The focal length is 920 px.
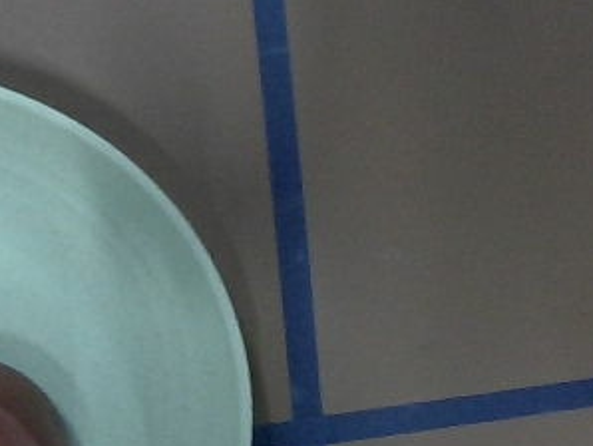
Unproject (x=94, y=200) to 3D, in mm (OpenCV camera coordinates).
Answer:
(-59, -7, 267)

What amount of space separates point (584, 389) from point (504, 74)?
10.9cm

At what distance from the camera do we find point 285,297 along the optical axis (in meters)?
0.292

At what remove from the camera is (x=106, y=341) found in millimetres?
280

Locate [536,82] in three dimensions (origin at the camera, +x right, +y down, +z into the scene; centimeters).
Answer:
(7.6, -4.5, 29.7)

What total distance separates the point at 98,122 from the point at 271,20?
0.061 meters

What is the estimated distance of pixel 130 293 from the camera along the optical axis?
277 millimetres

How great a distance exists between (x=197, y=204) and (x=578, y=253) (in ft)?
0.414

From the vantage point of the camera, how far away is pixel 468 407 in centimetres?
30.8

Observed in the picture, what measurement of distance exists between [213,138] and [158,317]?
5.7cm

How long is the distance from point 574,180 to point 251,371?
0.121 m

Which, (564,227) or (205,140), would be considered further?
(564,227)

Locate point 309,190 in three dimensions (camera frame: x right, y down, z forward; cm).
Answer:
(0.4, -1.0, 28.9)

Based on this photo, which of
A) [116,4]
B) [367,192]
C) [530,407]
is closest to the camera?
[116,4]

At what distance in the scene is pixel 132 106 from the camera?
275 mm

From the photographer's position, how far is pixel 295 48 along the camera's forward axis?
282 mm

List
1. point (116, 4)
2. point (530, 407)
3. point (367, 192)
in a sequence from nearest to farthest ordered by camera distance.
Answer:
point (116, 4) → point (367, 192) → point (530, 407)

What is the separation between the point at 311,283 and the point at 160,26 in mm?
92

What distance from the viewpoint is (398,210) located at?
0.295m

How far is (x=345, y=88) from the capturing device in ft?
0.939

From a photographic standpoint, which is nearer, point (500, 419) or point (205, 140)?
point (205, 140)

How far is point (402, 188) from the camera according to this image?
0.965ft

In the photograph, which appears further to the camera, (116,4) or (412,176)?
(412,176)
